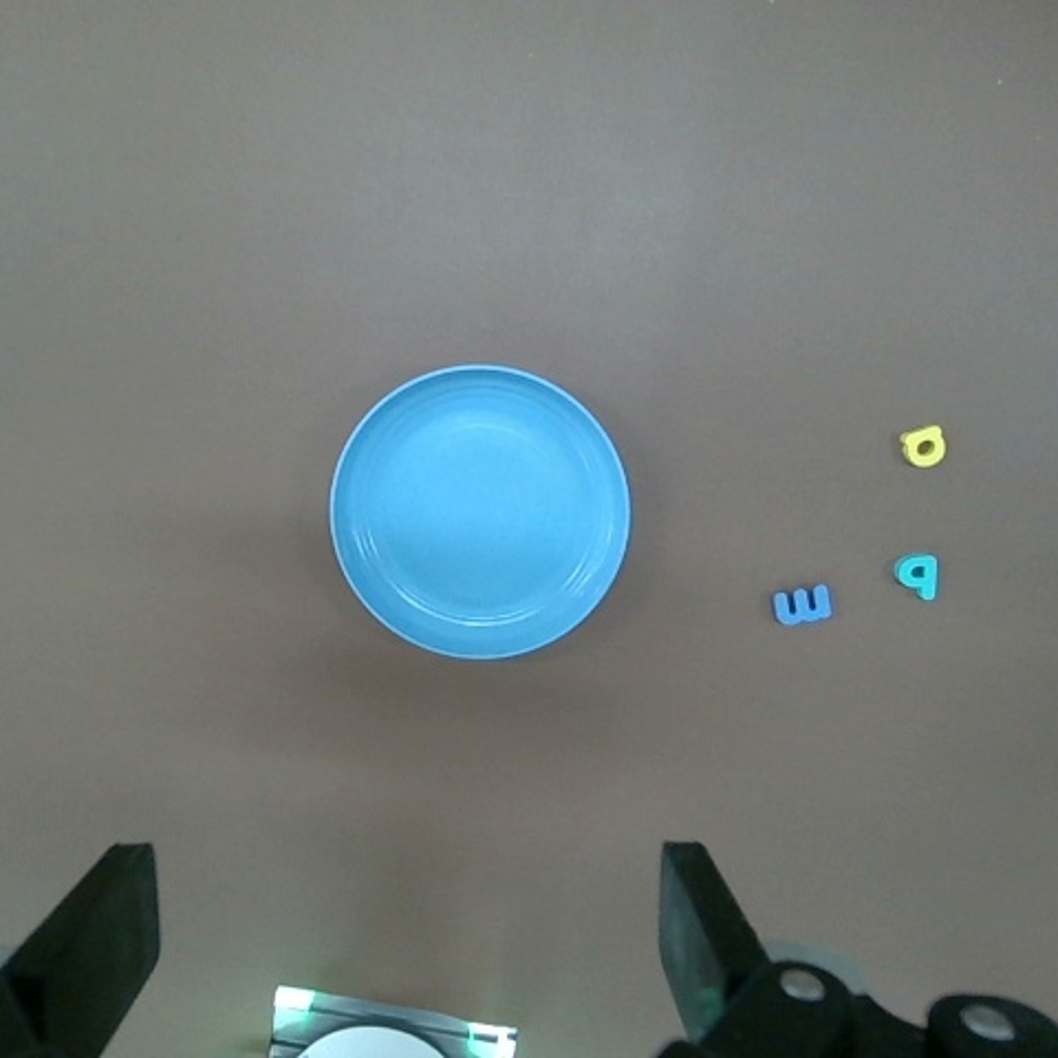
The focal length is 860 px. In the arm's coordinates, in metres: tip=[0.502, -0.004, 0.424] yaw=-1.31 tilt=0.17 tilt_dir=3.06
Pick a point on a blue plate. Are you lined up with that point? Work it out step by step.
Blue plate: at (481, 494)
Spot straight below the gripper: (485, 475)
Error right in the image ~ -0.003 m
Error up in the image ~ -0.013 m
Image right, in the arm's axes = (cos(yaw), sin(yaw)) = (cos(-1.31), sin(-1.31)) = (0.258, -0.966)
Image up, in the arm's axes = (-sin(yaw), cos(yaw)) = (0.966, 0.258)
Move = error right * image right + error up * image up = -0.003 * (0.258, -0.966) + (-0.013) * (0.966, 0.258) = (-0.013, 0.000) m
Goal = tip + move = (0.502, -0.004) + (-0.013, 0.000) = (0.489, -0.004) m
Length of the move = sqrt((-0.013)**2 + 0.000**2) = 0.013 m
Lined up (within 0.02 m)? 0.013 < 0.02, so yes
